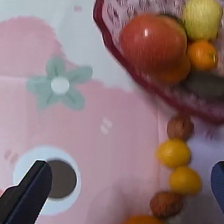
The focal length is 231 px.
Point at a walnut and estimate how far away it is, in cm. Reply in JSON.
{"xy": [179, 127], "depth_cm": 24.5}
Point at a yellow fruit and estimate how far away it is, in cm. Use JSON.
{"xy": [202, 17], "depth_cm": 28.3}
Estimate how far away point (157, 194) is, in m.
0.21
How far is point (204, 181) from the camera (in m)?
0.25
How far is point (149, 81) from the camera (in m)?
0.21
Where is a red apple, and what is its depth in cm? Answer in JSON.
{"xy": [152, 44], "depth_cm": 19.7}
